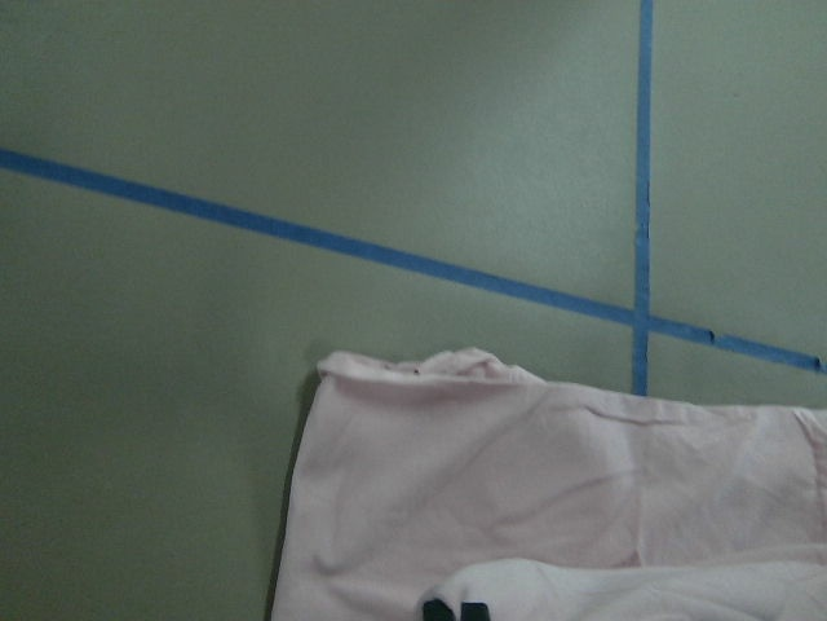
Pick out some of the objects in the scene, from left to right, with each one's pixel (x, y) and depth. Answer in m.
1. blue tape: [21, 163], 0.296 m
2. pink cloth: [407, 476], 0.296 m
3. blue tape: [641, 315], 0.356 m
4. blue tape: [770, 353], 0.370 m

